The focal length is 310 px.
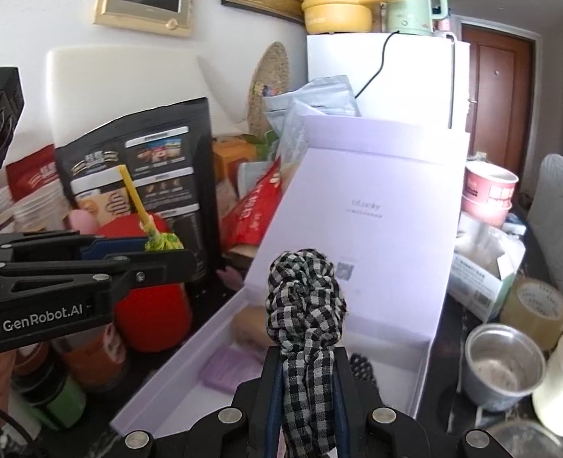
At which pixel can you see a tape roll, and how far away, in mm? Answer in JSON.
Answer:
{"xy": [535, 306], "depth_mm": 301}

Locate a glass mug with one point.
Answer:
(528, 457)

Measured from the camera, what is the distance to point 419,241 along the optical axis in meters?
0.311

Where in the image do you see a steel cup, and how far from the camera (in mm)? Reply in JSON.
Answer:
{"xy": [502, 368], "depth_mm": 257}

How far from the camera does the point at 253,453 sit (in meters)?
0.061

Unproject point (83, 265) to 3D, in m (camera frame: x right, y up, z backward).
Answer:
(-0.082, -0.012, -0.108)

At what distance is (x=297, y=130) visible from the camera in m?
0.525

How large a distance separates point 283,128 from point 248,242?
0.928 ft

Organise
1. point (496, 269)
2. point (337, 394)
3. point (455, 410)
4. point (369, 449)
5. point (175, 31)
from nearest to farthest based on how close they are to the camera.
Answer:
point (369, 449) → point (337, 394) → point (455, 410) → point (496, 269) → point (175, 31)

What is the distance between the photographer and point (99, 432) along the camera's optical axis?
234 mm

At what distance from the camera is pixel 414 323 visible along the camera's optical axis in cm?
27.0

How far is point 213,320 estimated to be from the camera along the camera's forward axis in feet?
1.023

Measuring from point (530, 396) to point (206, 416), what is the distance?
35.0 centimetres

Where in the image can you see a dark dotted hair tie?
(361, 366)

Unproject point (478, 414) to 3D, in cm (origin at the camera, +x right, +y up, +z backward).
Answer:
(19.8, -18.1, -22.1)

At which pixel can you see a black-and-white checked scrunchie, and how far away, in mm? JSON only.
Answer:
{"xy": [306, 327], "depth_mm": 108}

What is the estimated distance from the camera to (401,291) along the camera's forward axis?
29.0 cm

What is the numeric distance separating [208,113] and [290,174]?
142 mm

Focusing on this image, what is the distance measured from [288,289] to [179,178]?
0.304m

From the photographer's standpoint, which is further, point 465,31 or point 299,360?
point 465,31

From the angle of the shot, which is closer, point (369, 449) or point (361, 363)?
point (369, 449)

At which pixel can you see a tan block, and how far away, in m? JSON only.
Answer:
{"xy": [249, 325], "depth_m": 0.311}

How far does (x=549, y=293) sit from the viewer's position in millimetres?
306
